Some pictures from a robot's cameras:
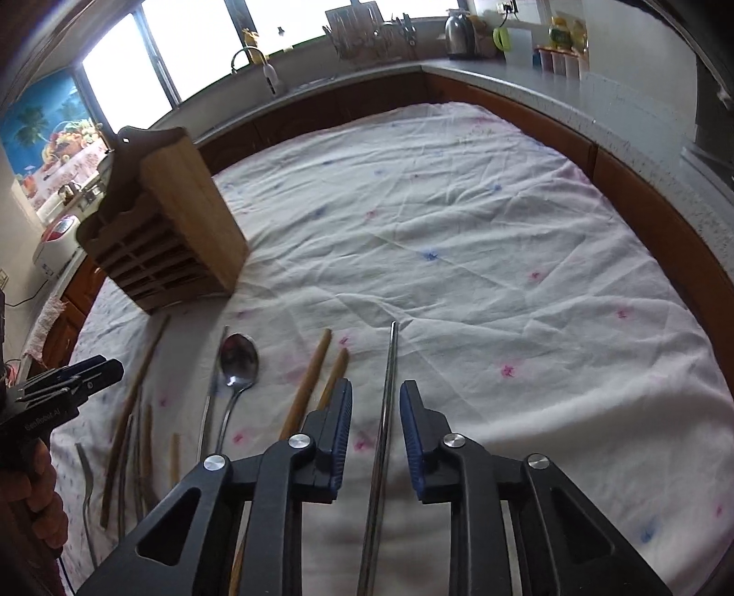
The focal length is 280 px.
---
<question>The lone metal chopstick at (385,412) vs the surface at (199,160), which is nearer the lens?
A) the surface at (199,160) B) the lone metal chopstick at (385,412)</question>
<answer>B</answer>
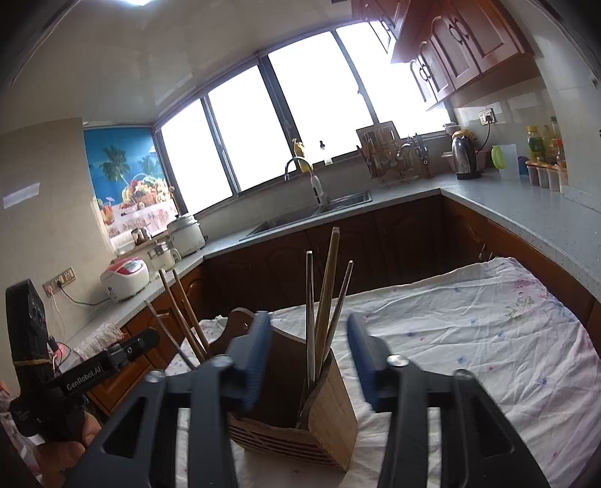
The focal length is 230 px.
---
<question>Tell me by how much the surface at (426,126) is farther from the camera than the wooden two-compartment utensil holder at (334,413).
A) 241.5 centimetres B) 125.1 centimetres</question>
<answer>B</answer>
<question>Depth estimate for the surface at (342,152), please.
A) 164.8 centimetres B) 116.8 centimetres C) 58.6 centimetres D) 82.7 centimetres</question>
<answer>A</answer>
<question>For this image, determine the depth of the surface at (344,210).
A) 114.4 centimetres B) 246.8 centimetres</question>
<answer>A</answer>
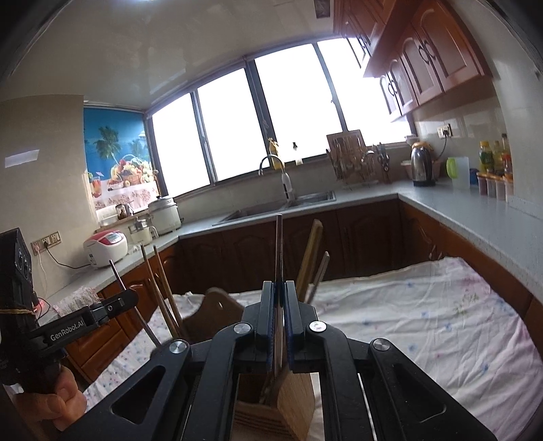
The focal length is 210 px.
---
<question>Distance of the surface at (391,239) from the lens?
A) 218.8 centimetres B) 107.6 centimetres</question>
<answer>B</answer>
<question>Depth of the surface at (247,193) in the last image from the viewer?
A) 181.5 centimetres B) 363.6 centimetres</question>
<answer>A</answer>
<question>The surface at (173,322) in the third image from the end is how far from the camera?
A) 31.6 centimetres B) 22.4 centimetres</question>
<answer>B</answer>
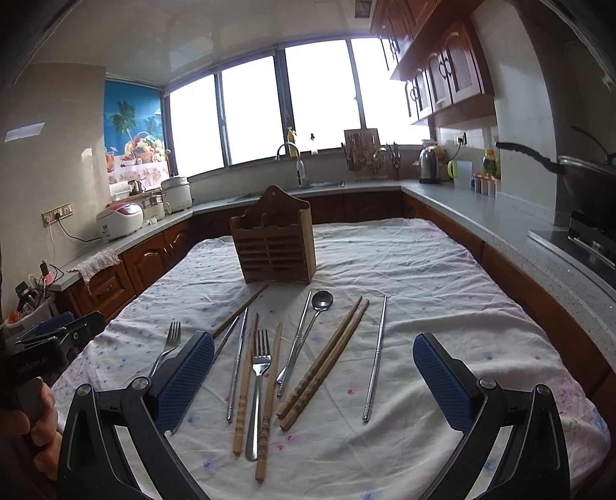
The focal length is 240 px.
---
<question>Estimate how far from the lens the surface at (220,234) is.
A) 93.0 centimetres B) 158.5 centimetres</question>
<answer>B</answer>
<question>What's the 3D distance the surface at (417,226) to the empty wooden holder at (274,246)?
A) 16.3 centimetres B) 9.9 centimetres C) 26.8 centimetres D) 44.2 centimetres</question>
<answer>D</answer>
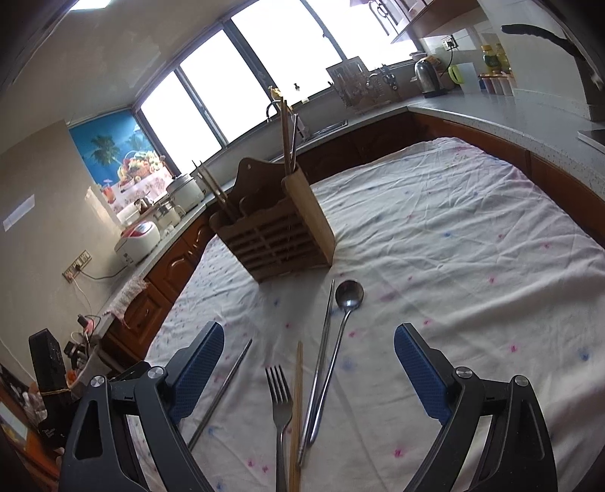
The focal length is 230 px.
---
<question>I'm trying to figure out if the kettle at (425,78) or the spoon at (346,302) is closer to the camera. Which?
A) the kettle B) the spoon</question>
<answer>B</answer>
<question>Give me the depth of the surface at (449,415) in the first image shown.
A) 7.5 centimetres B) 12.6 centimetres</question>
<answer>B</answer>
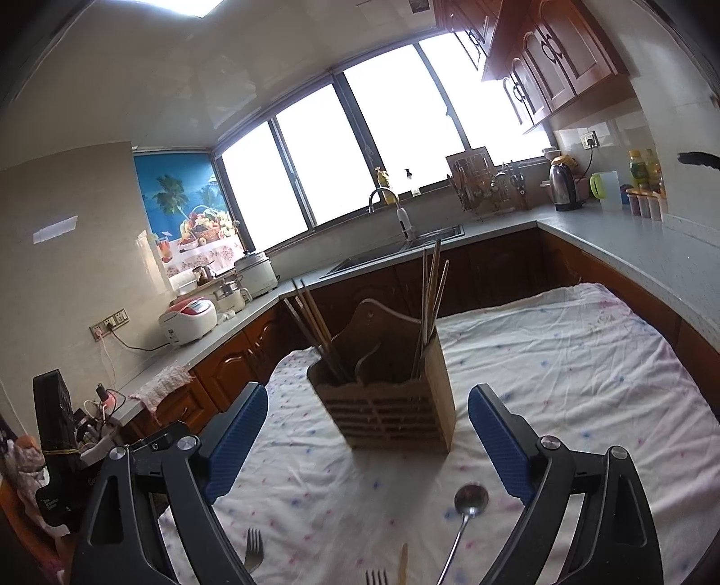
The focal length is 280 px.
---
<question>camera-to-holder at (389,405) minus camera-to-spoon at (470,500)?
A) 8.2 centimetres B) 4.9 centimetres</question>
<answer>A</answer>
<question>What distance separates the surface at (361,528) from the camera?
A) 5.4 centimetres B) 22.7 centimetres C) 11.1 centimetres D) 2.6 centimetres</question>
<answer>B</answer>
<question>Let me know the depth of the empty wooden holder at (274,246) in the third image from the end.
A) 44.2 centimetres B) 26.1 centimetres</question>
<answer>A</answer>
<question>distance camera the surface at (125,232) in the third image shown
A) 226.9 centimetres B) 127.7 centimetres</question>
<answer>B</answer>
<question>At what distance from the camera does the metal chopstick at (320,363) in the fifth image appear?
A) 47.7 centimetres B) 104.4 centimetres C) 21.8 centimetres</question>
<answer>C</answer>
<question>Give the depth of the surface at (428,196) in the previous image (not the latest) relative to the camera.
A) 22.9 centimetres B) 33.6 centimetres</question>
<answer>B</answer>
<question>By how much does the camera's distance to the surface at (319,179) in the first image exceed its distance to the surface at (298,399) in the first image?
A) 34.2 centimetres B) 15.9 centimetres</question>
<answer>B</answer>
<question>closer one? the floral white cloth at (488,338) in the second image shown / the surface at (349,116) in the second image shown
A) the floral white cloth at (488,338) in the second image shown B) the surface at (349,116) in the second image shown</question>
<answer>A</answer>
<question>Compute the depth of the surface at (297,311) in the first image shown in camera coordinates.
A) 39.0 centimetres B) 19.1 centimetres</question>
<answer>B</answer>
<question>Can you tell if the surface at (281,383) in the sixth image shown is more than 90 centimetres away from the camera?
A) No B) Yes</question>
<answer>A</answer>
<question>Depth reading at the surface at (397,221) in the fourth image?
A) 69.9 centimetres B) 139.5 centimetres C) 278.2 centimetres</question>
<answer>A</answer>
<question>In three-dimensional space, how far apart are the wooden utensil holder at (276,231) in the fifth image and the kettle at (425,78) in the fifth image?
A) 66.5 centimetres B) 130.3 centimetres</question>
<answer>B</answer>
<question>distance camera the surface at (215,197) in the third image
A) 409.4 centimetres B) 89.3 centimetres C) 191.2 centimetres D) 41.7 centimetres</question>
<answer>C</answer>
